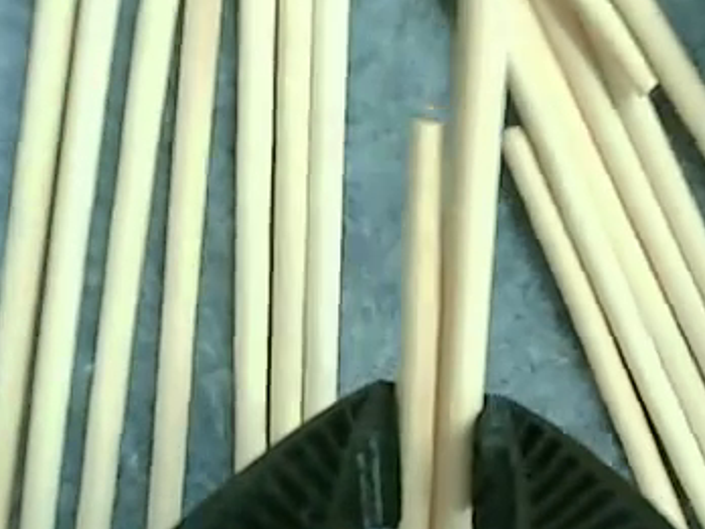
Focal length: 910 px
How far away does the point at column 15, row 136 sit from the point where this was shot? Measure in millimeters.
159

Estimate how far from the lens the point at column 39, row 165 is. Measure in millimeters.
156

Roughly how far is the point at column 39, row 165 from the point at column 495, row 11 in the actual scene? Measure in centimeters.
7.7

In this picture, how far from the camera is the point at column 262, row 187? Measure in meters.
0.156

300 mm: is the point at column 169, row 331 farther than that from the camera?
No

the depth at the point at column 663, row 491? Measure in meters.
0.162

